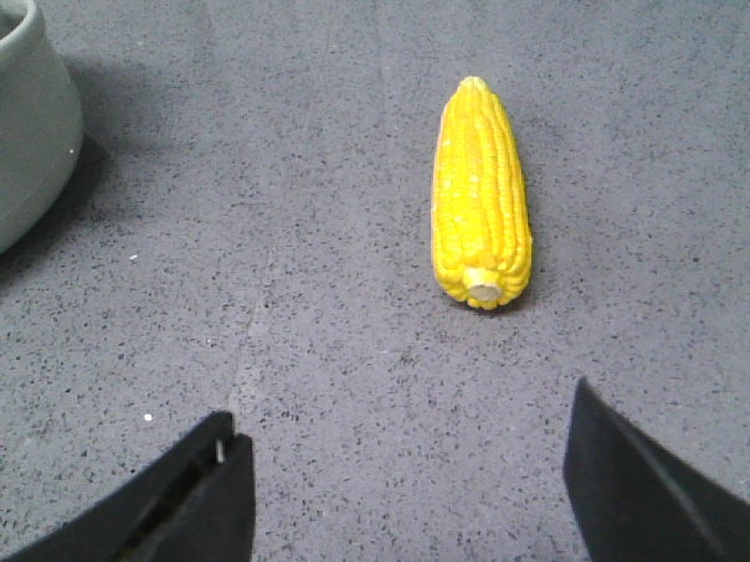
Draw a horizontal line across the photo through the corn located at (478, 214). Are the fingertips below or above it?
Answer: below
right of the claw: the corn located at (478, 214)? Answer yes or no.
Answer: yes
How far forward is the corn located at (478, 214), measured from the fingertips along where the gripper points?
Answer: 19.5 centimeters
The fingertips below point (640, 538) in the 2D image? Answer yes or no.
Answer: no
